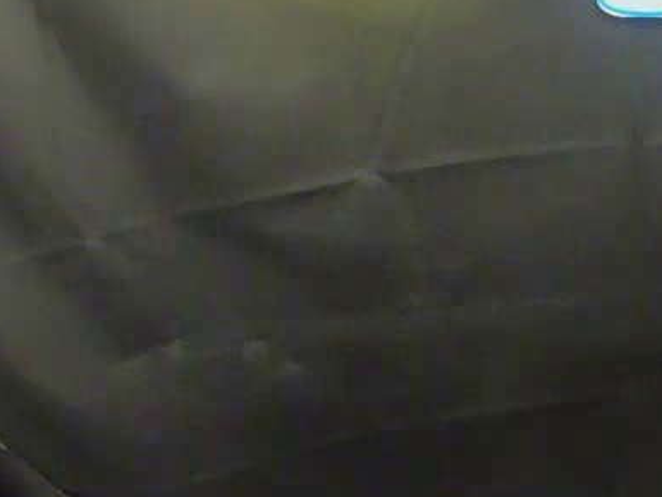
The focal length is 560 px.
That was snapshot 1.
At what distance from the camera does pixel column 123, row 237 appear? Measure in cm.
60.9 centimetres
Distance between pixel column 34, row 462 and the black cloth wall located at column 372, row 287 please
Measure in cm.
56.1 centimetres
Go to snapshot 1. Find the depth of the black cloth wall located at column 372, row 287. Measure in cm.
65.5 centimetres
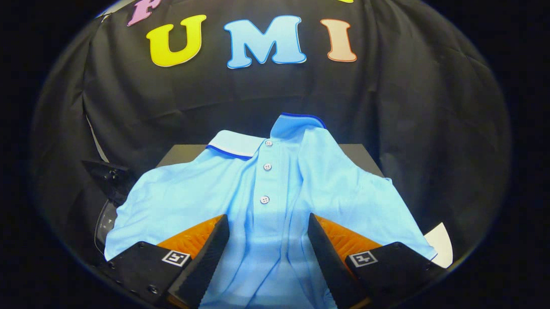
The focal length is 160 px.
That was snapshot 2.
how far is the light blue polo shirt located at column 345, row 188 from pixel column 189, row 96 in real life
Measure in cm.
77.9 centimetres
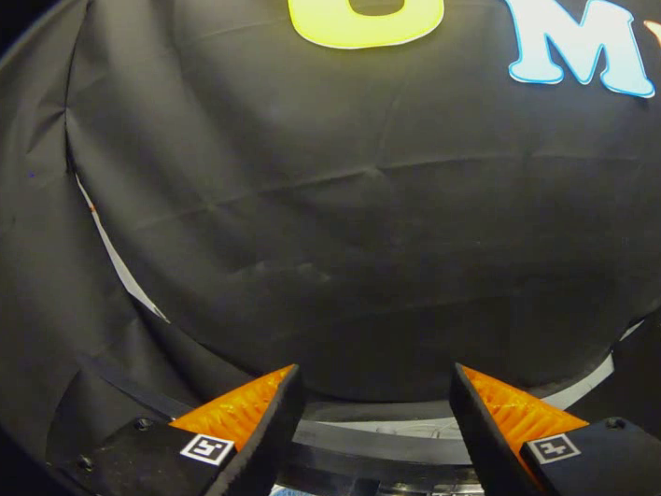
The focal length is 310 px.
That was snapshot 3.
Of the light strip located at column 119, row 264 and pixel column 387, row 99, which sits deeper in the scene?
The light strip located at column 119, row 264
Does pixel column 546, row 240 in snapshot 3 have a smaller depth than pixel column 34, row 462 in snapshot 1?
Yes
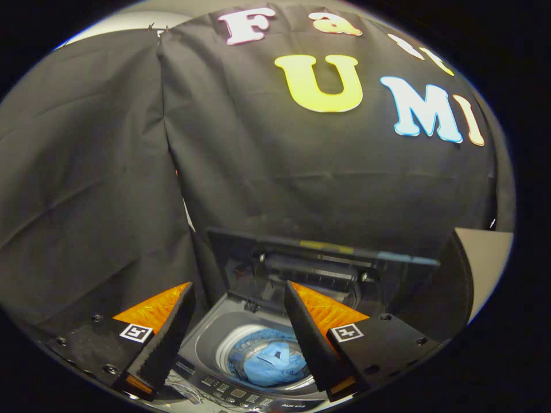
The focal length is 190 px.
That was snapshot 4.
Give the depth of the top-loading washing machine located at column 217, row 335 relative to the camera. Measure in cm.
30.9 centimetres
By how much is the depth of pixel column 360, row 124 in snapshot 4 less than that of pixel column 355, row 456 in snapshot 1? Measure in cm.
14.4 centimetres
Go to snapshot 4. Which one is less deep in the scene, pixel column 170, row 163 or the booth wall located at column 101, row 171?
The booth wall located at column 101, row 171
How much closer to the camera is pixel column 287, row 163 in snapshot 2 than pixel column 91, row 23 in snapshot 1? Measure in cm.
30.0 centimetres
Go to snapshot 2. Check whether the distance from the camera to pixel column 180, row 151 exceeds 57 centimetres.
No
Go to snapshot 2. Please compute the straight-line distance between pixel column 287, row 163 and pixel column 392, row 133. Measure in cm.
76.7 centimetres
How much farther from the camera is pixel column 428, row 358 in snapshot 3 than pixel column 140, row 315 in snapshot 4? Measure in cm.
72.4 centimetres
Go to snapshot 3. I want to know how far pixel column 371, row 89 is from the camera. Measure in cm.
47.4 centimetres
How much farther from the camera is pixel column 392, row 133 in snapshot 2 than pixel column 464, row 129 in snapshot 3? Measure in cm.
21.3 centimetres
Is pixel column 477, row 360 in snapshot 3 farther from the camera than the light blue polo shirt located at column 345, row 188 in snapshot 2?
Yes
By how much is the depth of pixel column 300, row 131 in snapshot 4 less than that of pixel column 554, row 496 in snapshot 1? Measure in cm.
11.3 centimetres
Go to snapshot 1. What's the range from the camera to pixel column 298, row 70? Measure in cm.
57.6 centimetres
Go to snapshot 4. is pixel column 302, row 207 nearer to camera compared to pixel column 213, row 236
No
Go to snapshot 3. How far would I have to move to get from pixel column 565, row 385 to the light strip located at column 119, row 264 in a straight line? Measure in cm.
149.2 centimetres
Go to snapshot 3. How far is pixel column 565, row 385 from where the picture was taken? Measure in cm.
79.9 centimetres
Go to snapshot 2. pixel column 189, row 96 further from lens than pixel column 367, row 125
No
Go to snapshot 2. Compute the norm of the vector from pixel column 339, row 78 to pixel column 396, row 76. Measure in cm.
32.8 centimetres
